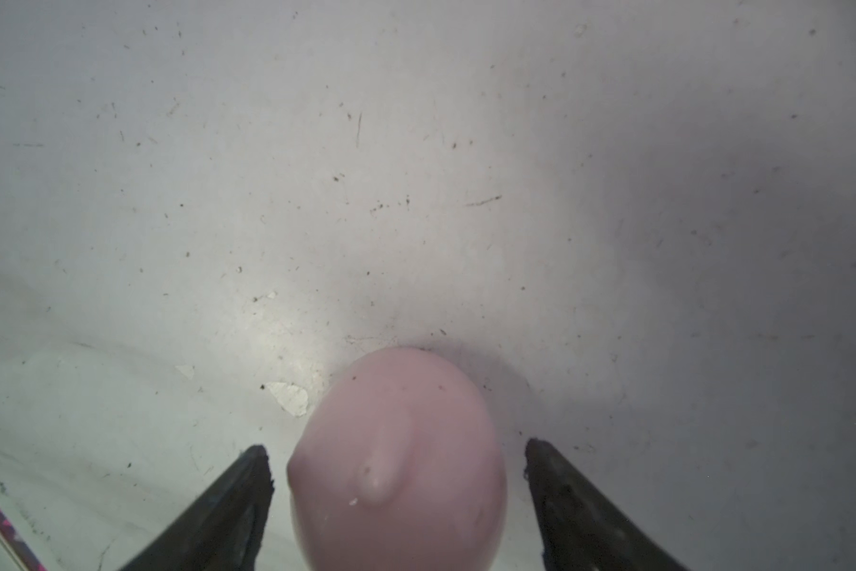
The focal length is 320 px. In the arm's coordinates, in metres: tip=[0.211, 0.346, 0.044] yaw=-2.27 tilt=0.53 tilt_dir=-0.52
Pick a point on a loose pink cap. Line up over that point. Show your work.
Loose pink cap: pixel (395, 465)
Going straight down, the gripper lands at: (397, 461)
Gap right in the image ~ 0.002 m
Gap up in the image ~ 0.010 m
Image right, in the arm's axes = (cos(yaw), sin(yaw)) = (cos(-2.27), sin(-2.27)) = (-0.644, -0.765)
Image up, in the arm's axes = (-sin(yaw), cos(yaw)) = (0.765, -0.644)
Move = gap right * image right + gap up * image up = 0.002 * (-0.644, -0.765) + 0.010 * (0.765, -0.644) = (0.006, -0.008) m
New position = tip + move = (0.211, 0.346) + (0.006, -0.008) = (0.217, 0.338) m
Distance to move = sqrt(0.006**2 + (-0.008)**2) = 0.010 m
Already lined up (within 0.02 m)? 0.010 < 0.02, so yes
